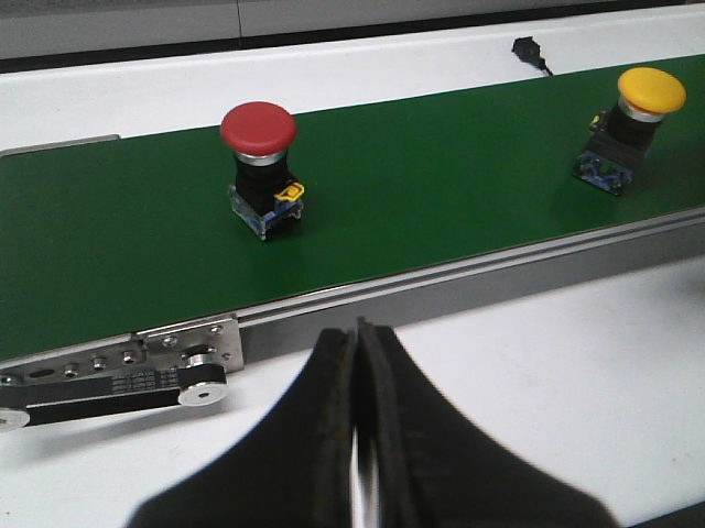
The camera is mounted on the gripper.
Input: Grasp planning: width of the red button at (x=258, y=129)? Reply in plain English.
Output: Just about 3.7 centimeters.
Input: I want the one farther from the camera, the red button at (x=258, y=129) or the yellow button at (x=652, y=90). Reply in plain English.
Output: I think the yellow button.
